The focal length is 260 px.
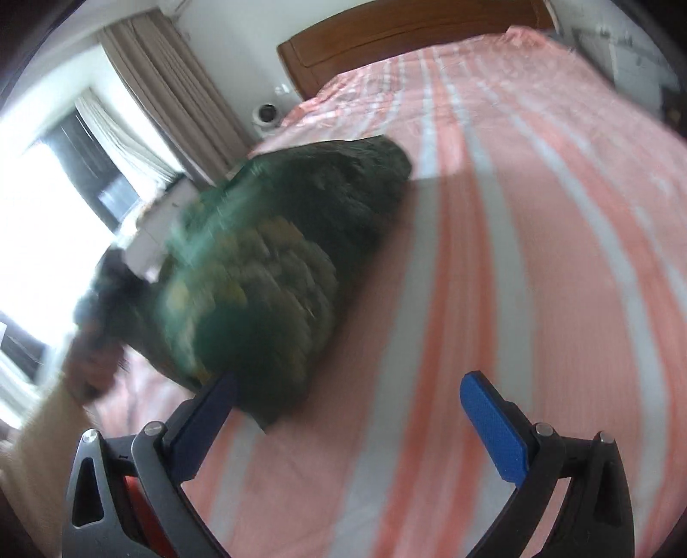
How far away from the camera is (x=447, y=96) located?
0.57 meters

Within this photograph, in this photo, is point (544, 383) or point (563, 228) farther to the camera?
point (563, 228)

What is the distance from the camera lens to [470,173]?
0.28m

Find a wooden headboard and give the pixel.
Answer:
(408, 34)

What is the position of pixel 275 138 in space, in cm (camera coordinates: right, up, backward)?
(-30.5, 66.8, -96.8)

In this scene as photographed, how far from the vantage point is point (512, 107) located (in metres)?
0.40

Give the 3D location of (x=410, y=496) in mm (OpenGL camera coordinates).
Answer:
(34, -108, -109)

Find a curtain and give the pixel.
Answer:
(171, 95)

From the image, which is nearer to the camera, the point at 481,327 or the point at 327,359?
the point at 481,327

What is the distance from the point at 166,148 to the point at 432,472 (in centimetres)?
226.4

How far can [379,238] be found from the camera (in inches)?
9.79

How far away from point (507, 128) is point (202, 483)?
642mm

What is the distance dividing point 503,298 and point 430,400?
0.299 feet

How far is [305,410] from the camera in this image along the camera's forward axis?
170 mm

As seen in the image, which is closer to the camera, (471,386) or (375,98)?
(471,386)

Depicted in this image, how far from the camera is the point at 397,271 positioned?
0.22 meters

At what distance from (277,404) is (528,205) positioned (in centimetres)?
28.7

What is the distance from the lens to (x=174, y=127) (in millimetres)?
1383

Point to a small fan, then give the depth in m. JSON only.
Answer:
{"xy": [266, 114], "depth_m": 1.617}

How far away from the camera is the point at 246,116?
177.3cm

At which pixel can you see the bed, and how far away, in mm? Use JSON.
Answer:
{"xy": [515, 215], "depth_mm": 211}
